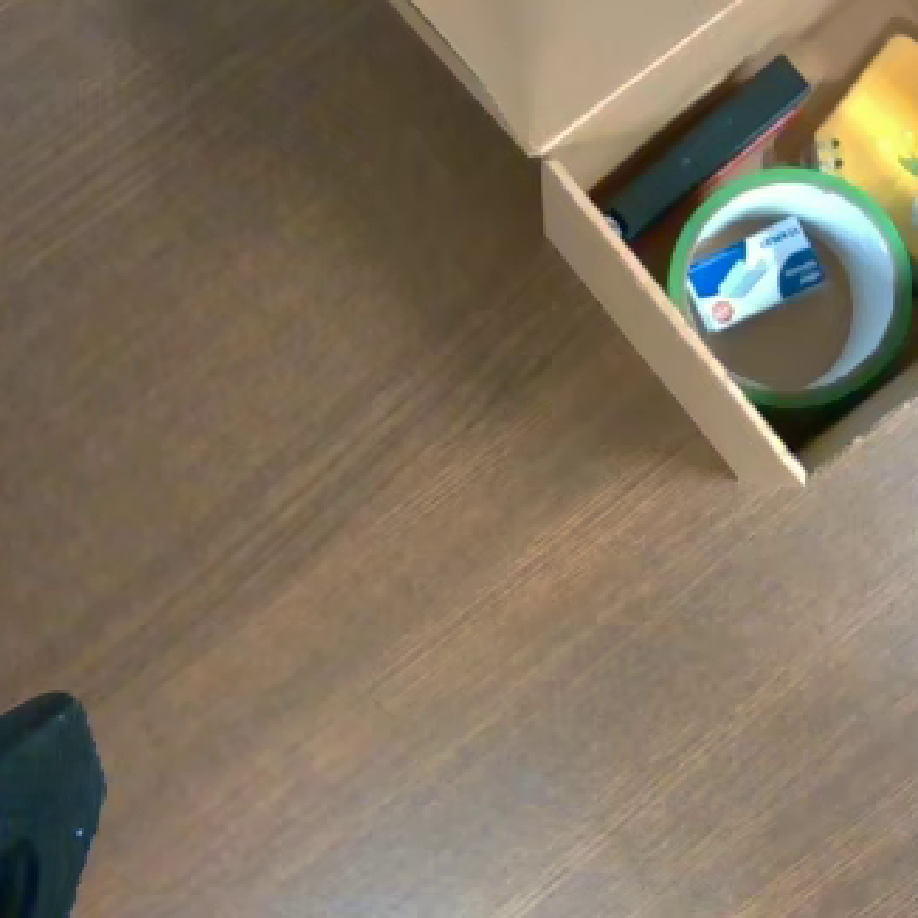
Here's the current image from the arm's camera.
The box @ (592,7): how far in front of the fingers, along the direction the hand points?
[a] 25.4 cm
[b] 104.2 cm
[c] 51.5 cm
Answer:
a
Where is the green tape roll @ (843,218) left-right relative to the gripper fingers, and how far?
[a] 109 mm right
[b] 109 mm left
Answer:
a
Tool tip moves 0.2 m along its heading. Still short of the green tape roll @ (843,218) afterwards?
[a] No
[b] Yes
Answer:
b
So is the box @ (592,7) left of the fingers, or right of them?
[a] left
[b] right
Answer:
b
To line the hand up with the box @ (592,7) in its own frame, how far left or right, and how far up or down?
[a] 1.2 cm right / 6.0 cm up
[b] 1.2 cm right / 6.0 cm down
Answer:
a
